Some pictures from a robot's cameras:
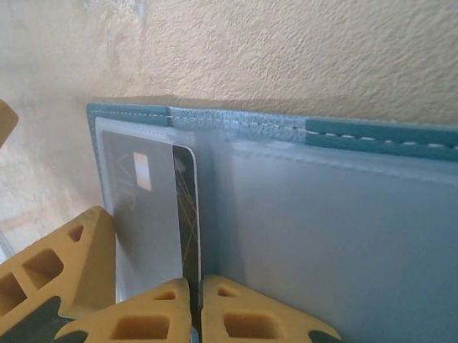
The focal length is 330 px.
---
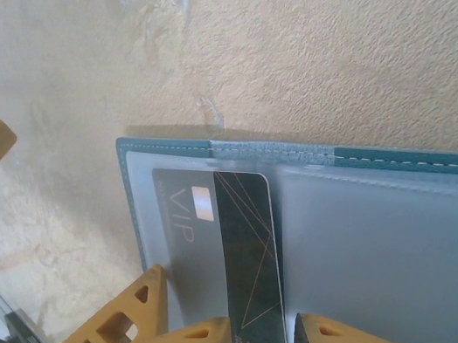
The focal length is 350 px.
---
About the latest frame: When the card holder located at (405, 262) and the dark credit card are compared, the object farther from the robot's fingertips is the card holder.
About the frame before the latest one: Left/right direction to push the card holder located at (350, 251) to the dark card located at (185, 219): left.
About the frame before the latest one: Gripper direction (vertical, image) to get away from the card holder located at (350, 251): down.
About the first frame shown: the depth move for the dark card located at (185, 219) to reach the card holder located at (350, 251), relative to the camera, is closer
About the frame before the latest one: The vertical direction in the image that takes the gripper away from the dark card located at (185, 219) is down.
